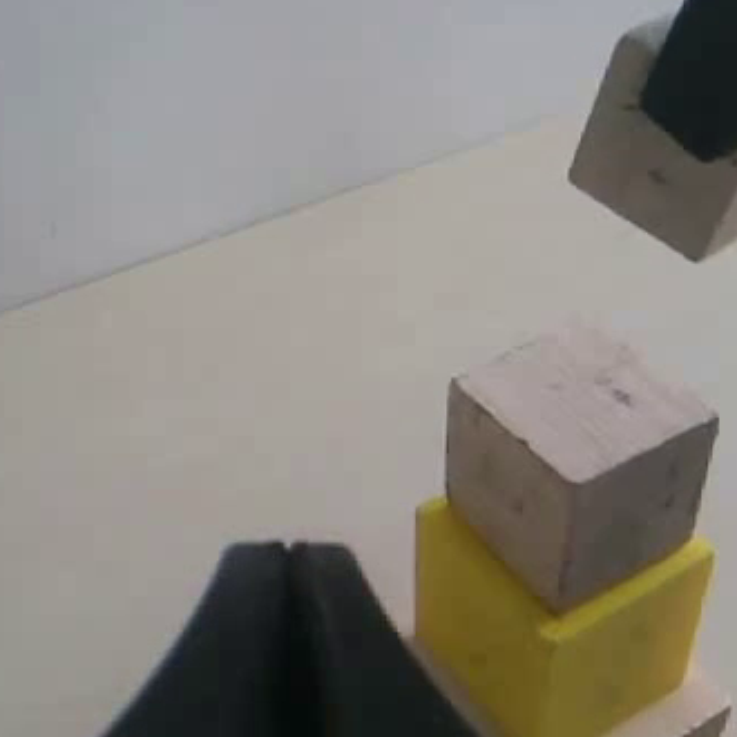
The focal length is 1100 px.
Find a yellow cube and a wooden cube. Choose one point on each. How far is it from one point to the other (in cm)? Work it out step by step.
Yellow cube: at (550, 677), depth ≈ 30.0 cm
Wooden cube: at (575, 454), depth ≈ 27.6 cm
Offset across the image ≈ 6.3 cm
Depth offset = 30.0 - 27.6 = 2.4 cm
Total distance = sqrt(offset across the image^2 + depth offset^2) = sqrt(6.3^2 + 2.4^2) = 6.7 cm
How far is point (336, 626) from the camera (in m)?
0.096
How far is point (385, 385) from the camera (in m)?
0.600
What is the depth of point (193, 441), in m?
0.575
